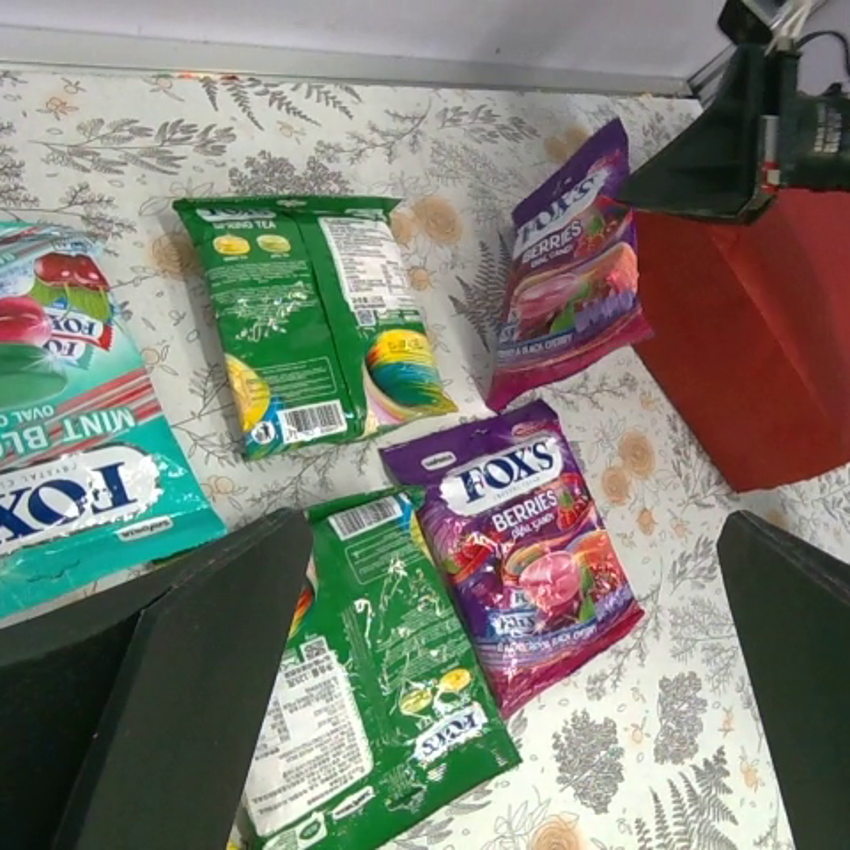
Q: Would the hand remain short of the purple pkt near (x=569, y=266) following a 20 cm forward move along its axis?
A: Yes.
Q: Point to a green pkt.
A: (x=321, y=319)
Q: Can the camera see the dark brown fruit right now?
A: No.
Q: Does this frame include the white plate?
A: No.
